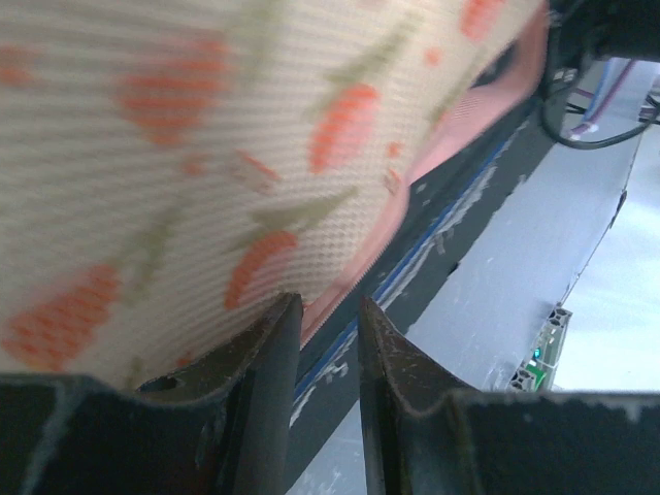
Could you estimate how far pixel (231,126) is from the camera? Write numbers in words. eleven centimetres
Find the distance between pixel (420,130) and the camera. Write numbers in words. seventeen centimetres
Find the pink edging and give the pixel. (348,272)
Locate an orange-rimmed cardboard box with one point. not visible
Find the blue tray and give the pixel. not visible
